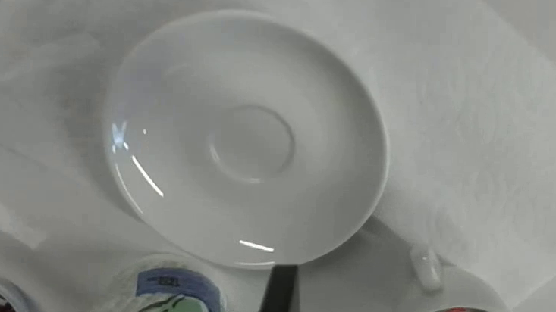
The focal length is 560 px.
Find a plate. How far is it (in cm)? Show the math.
Location: (243, 123)
Endpoints: (114, 76), (374, 206)
Span in the image = √((374 − 114)² + (206 − 76)²) = 291 px
Actual span ≈ 12.4 cm
Distance from the camera = focal length × actual span ÷ span in the image = 560 × 12.4 ÷ 291 = 23.9 cm
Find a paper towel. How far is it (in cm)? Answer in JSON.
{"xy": [523, 175], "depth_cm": 26.2}
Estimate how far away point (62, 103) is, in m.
0.246
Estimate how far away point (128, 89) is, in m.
0.231
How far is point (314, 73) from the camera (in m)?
0.232
